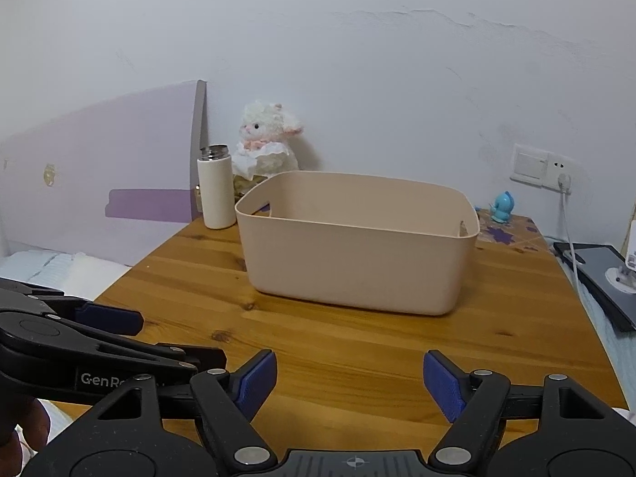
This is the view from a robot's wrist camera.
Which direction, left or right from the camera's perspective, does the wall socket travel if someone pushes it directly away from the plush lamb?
Right
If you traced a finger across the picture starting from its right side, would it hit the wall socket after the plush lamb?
No
